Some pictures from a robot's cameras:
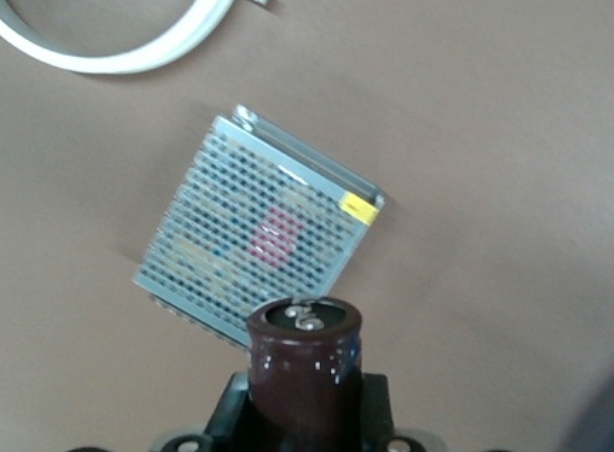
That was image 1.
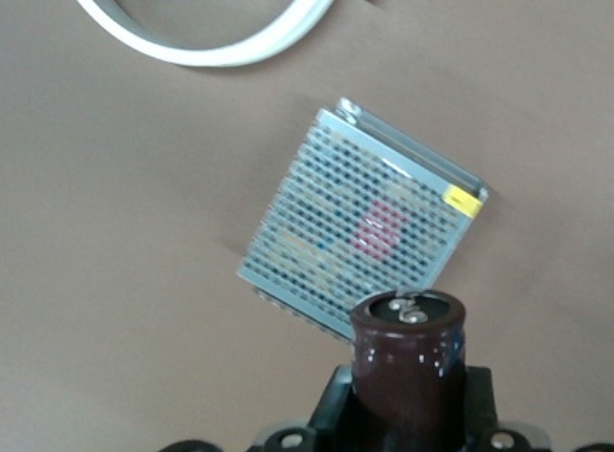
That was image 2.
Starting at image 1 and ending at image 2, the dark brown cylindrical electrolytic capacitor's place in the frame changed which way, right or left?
right

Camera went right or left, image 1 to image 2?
left

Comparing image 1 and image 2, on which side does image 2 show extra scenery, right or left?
left

